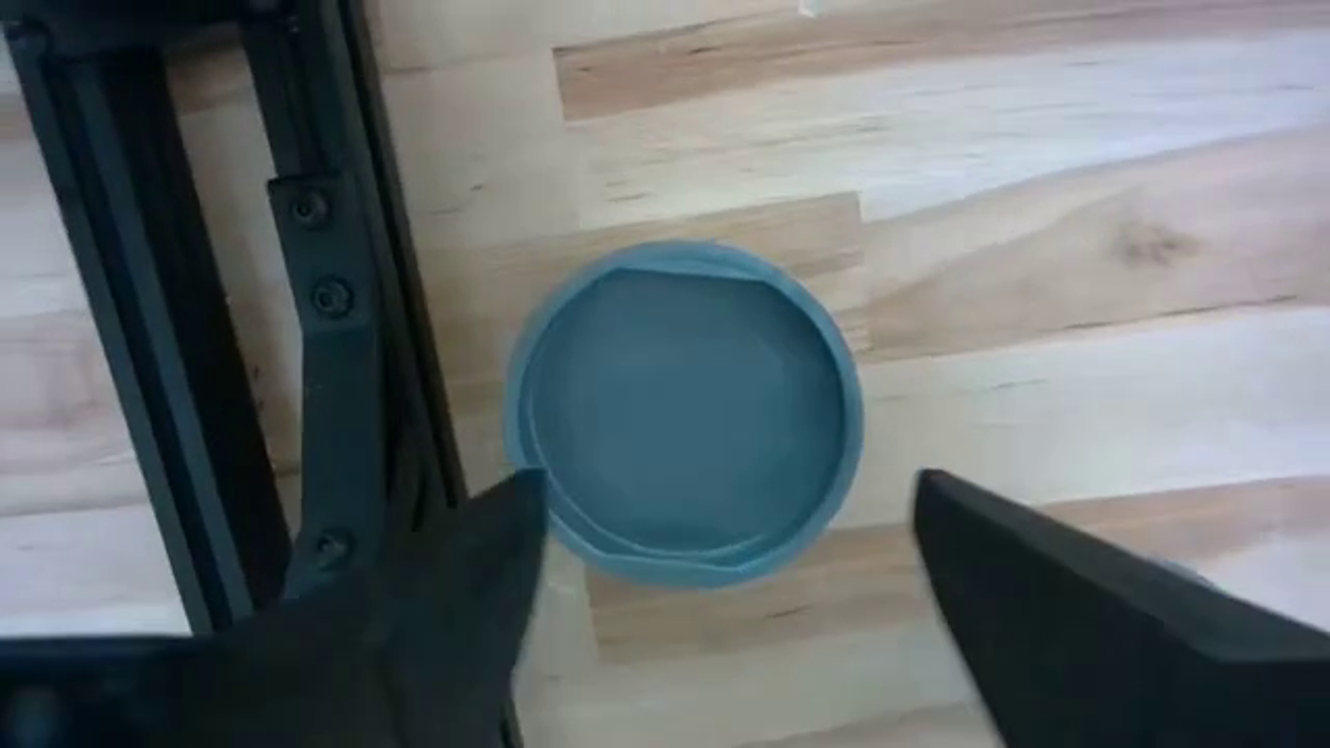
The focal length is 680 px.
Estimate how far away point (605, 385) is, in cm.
12.5
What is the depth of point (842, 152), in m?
0.164
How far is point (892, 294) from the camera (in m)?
0.171
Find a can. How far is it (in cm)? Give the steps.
Pixel: (686, 406)
Opposite edges: (506, 414), (861, 414)
Apparent size = 861 - 506 = 355 px
Physical size ≈ 6.5 cm
Depth = focal length × physical size / apparent size = 680 × 6.5 / 355 = 12.5 cm
